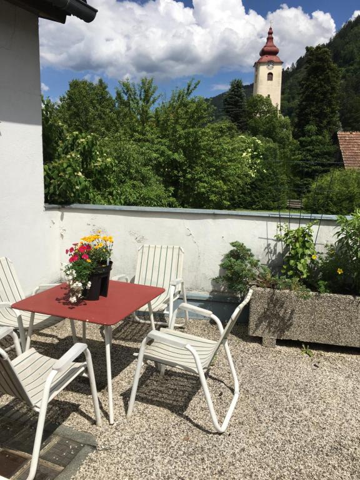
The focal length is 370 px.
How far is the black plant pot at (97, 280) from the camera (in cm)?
305.9
